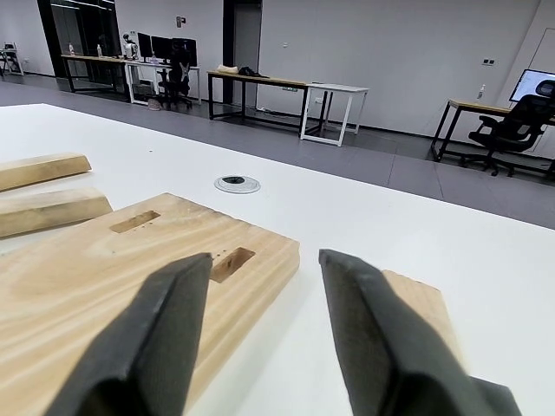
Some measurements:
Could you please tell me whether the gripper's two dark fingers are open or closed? The gripper's fingers are open.
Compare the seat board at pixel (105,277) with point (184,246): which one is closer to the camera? The seat board at pixel (105,277)
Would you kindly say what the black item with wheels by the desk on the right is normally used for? It is normally used for sitting on while working at a desk.
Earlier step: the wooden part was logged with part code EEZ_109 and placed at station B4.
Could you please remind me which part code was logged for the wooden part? EEZ_109
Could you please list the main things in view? Wooden pieces, gripper fingers, a white tabletop, desks, chairs and monitors.
